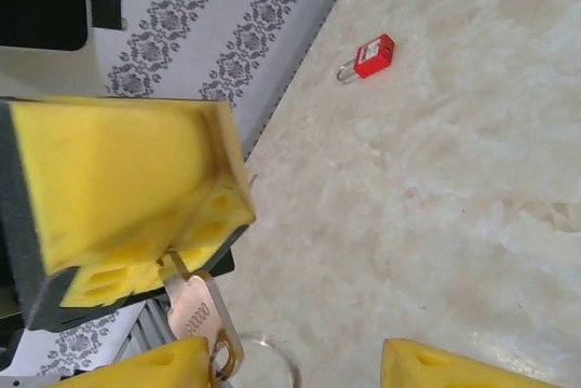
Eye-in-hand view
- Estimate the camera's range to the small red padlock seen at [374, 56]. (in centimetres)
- about 51.4 centimetres
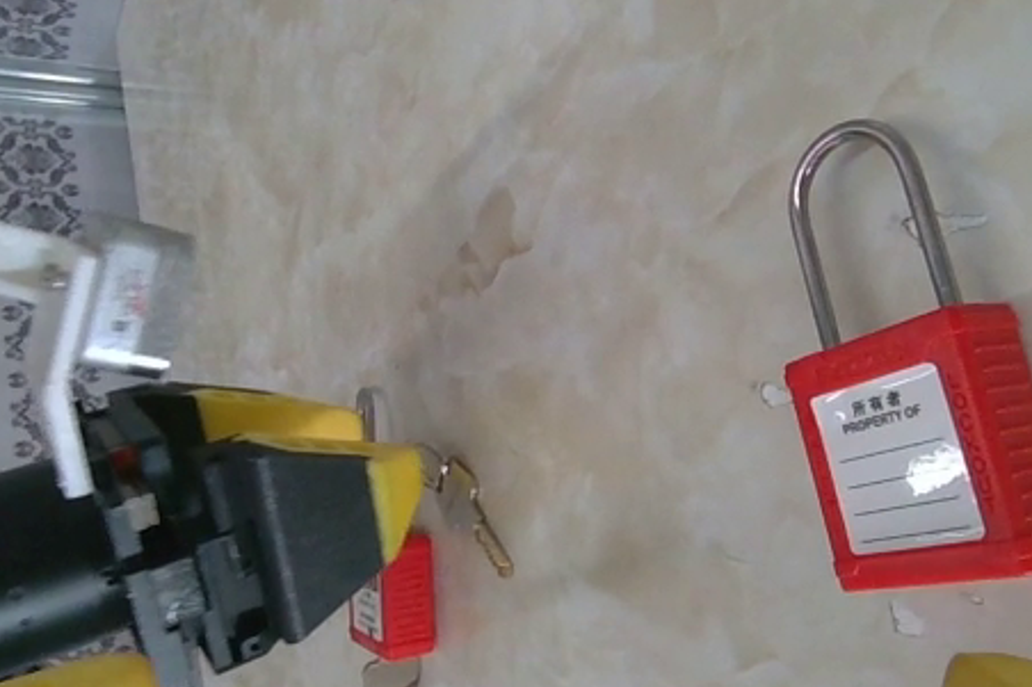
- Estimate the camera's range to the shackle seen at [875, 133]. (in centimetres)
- about 17.2 centimetres
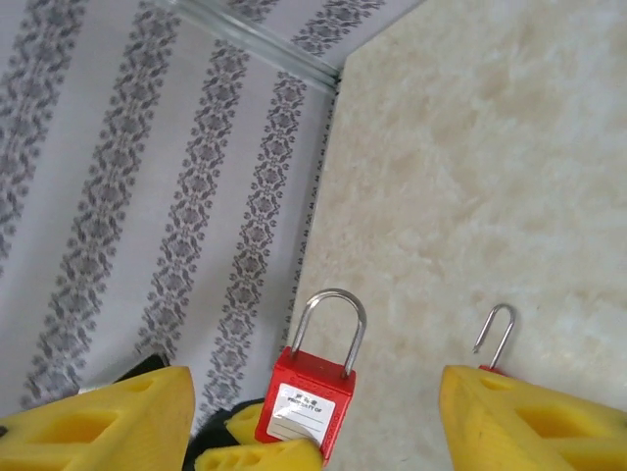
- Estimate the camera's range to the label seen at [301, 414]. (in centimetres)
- about 18.0 centimetres
